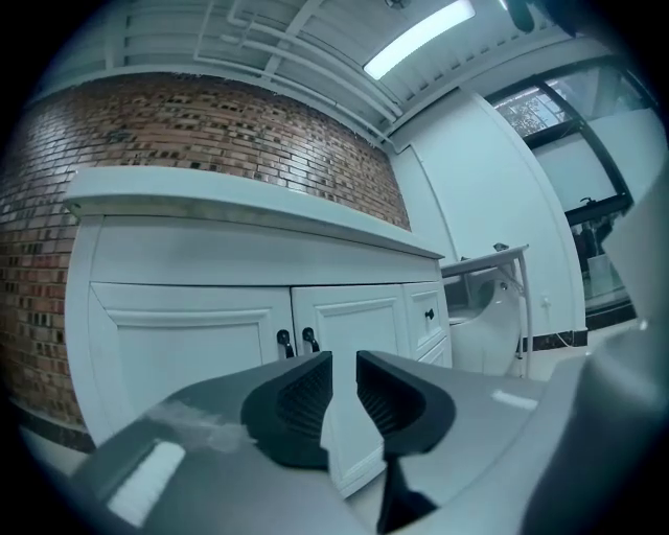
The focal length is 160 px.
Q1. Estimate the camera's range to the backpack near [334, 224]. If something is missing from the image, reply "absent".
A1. absent

Q2. Locate any handles and estimate the distance from the camera (centimeters). If something is missing from the image, reply "absent".
A2. [283, 338], 19.8 centimetres

Q3. i need the depth for the spot at [378, 334]
A3. The spot at [378, 334] sits about 31.2 centimetres away.

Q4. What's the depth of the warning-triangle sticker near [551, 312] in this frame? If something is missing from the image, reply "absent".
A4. absent

Q5. What's the spatial distance between the spot at [439, 186] and the spot at [457, 217]?
A5. roughly 37.2 centimetres

